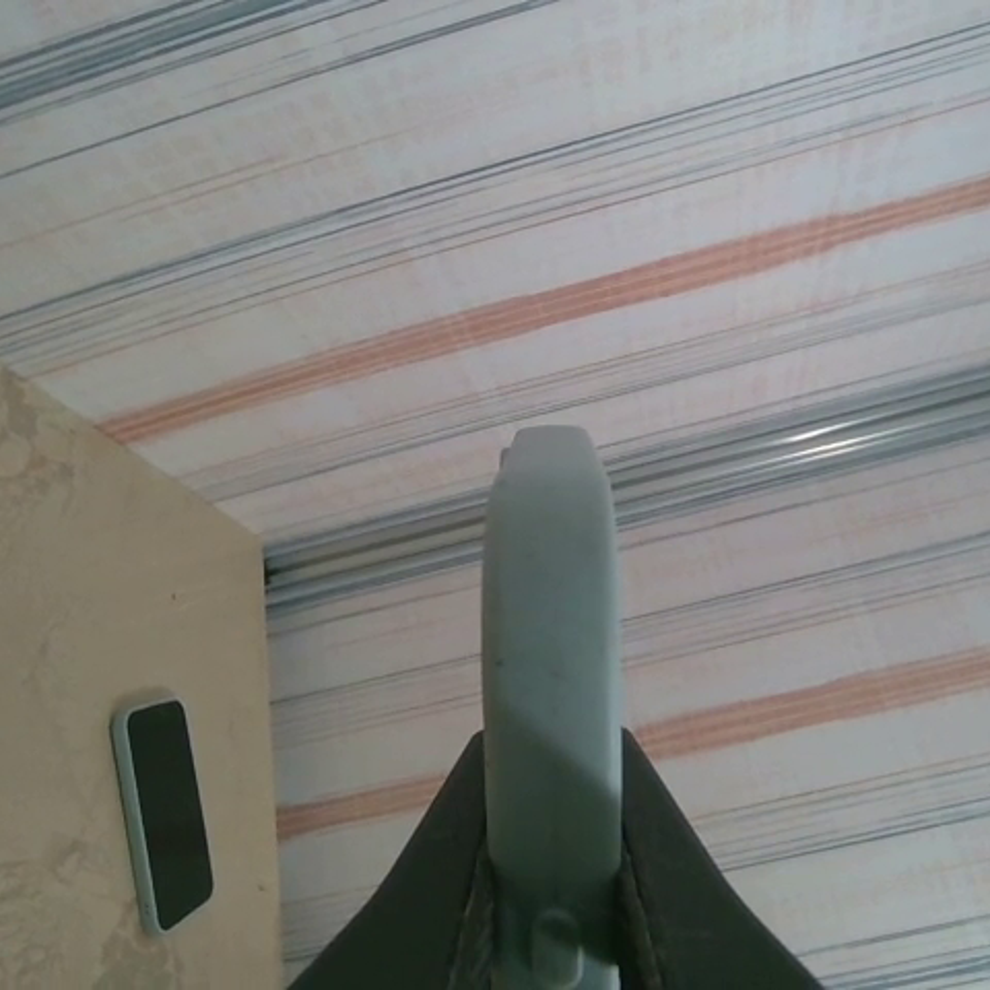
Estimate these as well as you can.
Query: how long the phone is?
Result: 14.9 cm
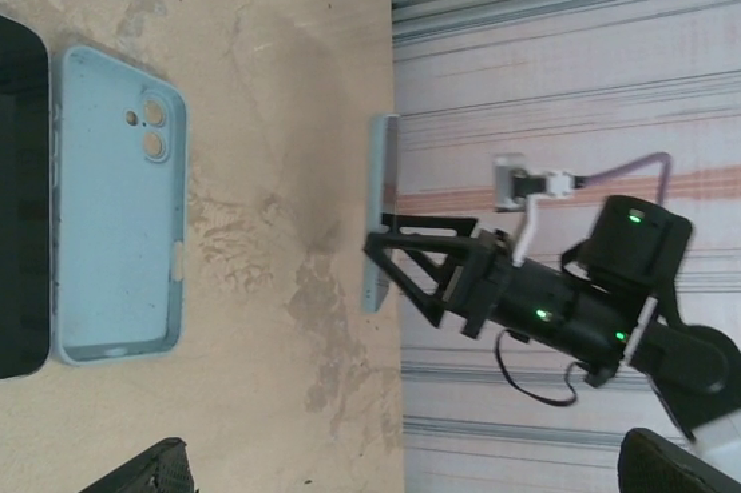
Query: how long the light blue case near (121, 187) is?
Result: 15.2 cm
